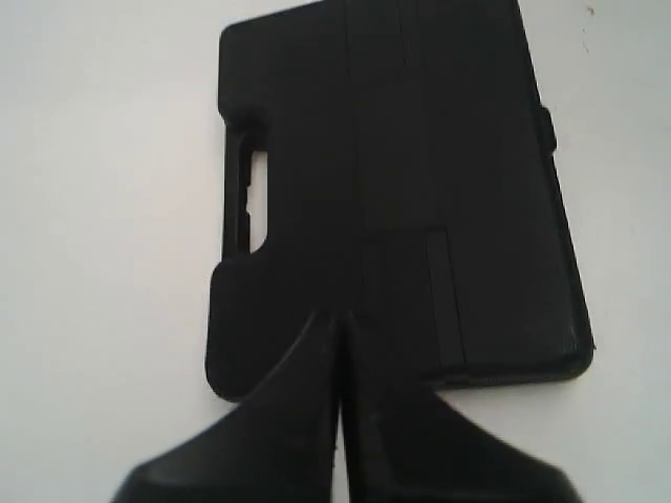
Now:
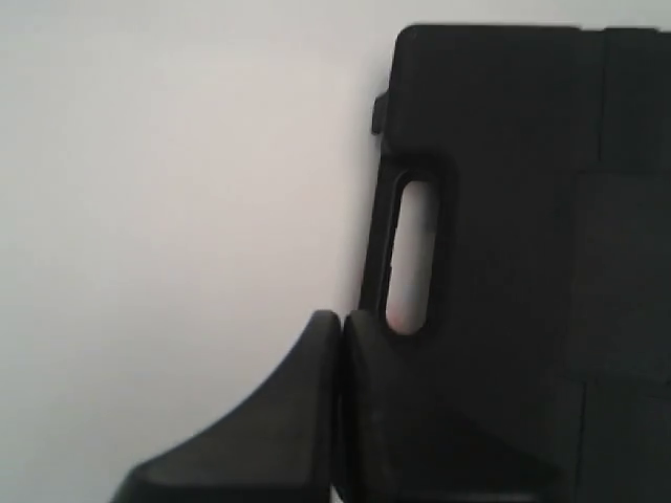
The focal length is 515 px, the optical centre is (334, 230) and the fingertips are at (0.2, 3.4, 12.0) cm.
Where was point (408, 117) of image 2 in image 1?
[234, 89]
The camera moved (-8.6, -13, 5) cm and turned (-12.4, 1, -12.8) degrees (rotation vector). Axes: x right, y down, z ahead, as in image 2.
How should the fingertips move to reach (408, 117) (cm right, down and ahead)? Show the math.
In image 1: (234, 89)
Lens distortion: small
With the camera's turn undone = (234, 89) rotated by (12.4, -1, 12.8) degrees = (265, -63)
Disparity in y = -63 - 117 = -180 px
Pixels from centre = -63 - 230 = -293 px
Depth = (focal length * move down - pixels from centre * move ahead) / disparity = (515 * (-13) - (-293) * 5) / (-180) = (-6695 - (-1465)) / (-180) = -5230 / (-180) = 29.1 cm
Right of the camera = (x - centre x) * depth / focal length = (408 - 334) * 29.1 / 515 = 4.2 cm
Down from the camera = (y - centre y) * depth / focal length = (117 - 230) * 29.1 / 515 = -6.4 cm
From the fingertips = (right, down, depth) - fingertips = (4.2, -6.4, 29.1) - (0.2, 3.4, 12.0) = (4.0, -9.8, 17.1) cm
Would the fingertips close on that exact spot? no
